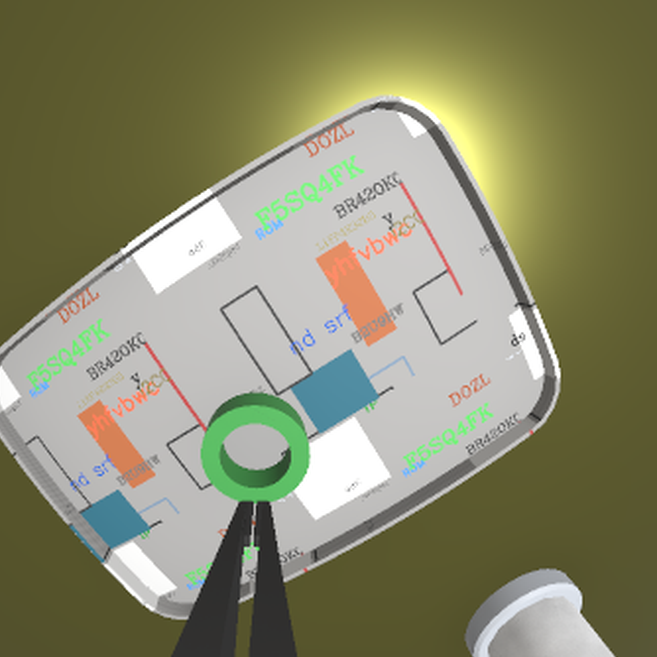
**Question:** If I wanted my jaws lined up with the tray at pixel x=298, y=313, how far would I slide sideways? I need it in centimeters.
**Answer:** right: 1.6 cm

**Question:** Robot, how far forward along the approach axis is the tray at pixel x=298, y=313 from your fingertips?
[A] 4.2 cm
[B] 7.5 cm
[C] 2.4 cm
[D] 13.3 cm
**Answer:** [B]

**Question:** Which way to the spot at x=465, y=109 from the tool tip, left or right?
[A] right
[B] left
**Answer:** [A]

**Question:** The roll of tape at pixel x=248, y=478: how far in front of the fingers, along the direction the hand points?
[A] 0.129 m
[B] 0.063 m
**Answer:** [B]

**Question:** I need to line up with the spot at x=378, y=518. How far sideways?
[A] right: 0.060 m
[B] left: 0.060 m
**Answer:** [A]

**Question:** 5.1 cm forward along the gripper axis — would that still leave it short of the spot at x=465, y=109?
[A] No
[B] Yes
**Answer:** [B]

